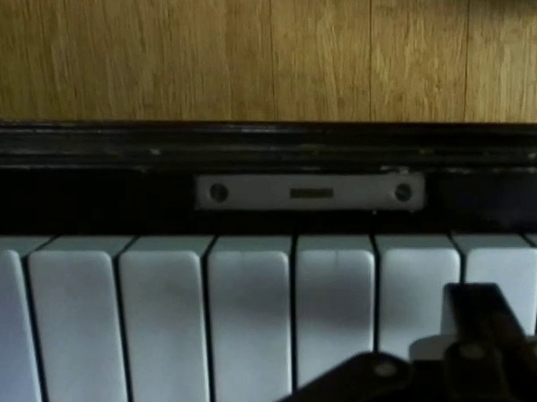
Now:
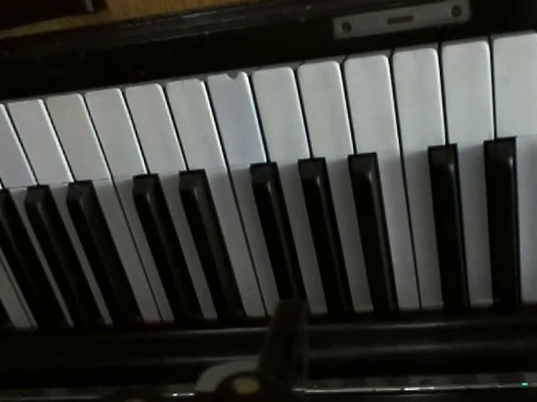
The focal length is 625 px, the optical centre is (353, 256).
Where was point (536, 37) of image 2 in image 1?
[536, 252]
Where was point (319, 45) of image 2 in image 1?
[168, 215]
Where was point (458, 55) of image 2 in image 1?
[408, 263]
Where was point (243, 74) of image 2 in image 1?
[11, 253]
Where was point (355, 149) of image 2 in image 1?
[214, 399]
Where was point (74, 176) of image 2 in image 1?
out of view
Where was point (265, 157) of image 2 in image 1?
[40, 401]
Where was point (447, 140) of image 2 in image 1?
hidden
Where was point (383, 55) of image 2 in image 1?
[279, 246]
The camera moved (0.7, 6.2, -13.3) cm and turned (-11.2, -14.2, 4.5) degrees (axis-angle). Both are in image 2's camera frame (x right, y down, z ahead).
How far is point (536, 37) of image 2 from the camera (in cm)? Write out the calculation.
Same point in image 1: (536, 252)
Lens distortion: small
Without the rotation = (536, 252) rotated by (11.2, 14.2, -4.5) degrees = (723, 97)
Shift in x = 723 - 536 = 187 px
Pixels from centre = 723 - 353 = 370 px
Depth = (focal length × move right - pixels from centre × move ahead) / shift = (625 × 0.7 - 370 × (-13.3)) / 187 = (437.5 - (-4921)) / 187 = 5358.5 / 187 = 28.7 cm
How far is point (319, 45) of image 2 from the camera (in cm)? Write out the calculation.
Same point in image 1: (168, 215)
Lens distortion: small
Without the rotation = (168, 215) rotated by (11.2, 14.2, -4.5) degrees = (318, 102)
Shift in y = 102 - 45 = 57 px
Pixels from centre = 102 - 256 = -154 px
Depth = (focal length × move down - pixels from centre × move ahead) / shift = (625 × 6.2 - (-154) × (-13.3)) / 57 = (3875 - 2048.2) / 57 = 1826.8 / 57 = 32.0 cm
